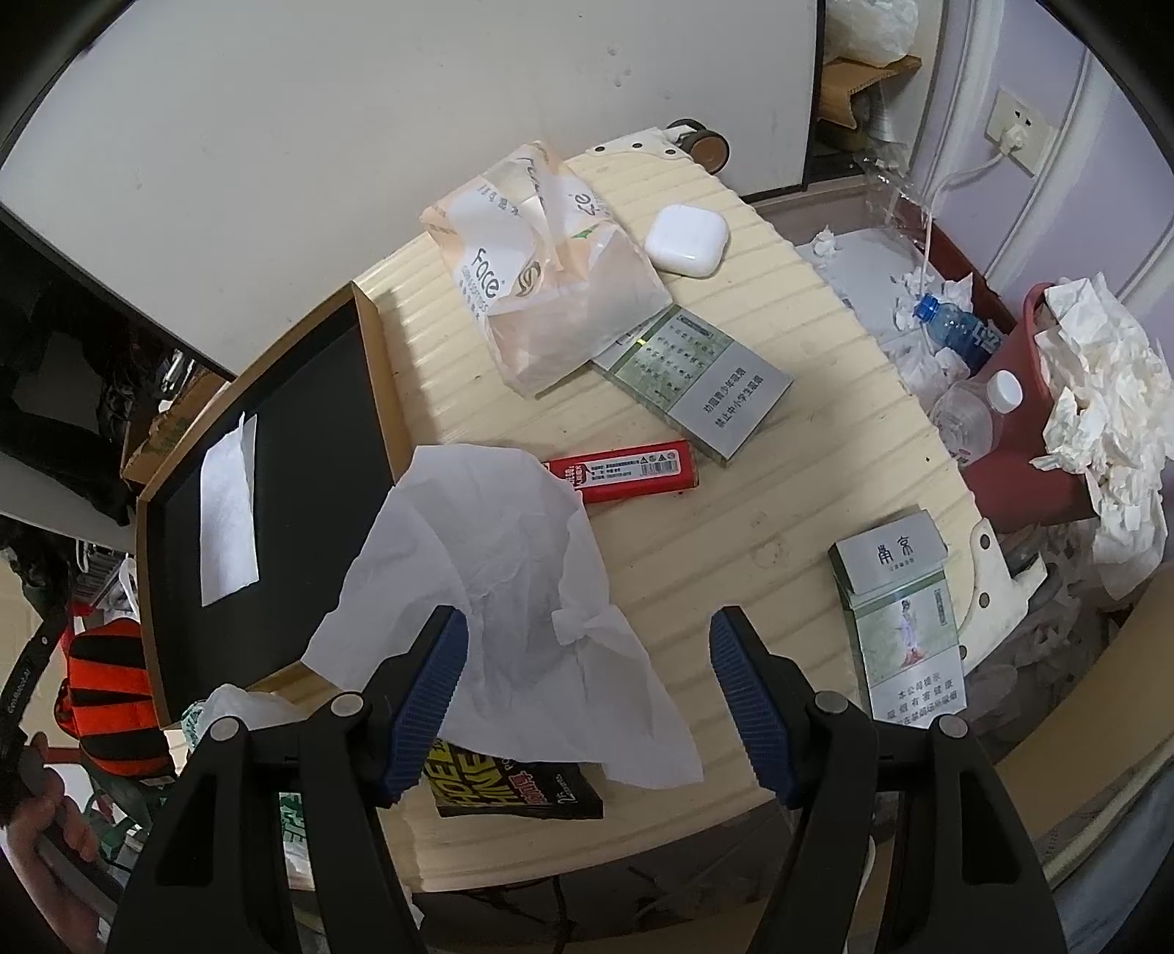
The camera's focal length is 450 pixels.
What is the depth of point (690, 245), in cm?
21.0
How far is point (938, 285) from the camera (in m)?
0.448
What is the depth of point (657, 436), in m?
0.205
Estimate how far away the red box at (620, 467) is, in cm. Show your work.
Physical size: about 2.1 cm
Endpoints: (618, 450), (625, 498)
Size in the image = sqrt((625 - 618)^2 + (498 - 450)^2) = 49 px
Depth = focal length * physical size / size in the image = 450 * 2.1 / 49 = 19.3 cm
